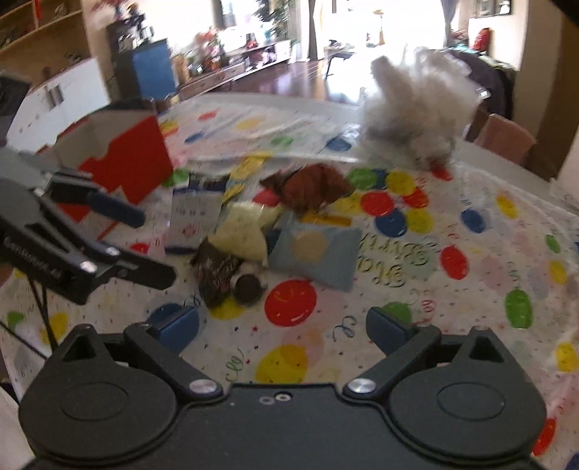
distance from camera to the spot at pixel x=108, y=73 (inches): 66
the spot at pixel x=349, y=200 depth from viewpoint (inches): 13
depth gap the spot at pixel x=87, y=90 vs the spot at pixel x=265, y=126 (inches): 34
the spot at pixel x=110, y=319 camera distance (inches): 9
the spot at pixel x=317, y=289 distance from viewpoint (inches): 10
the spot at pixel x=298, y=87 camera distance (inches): 114
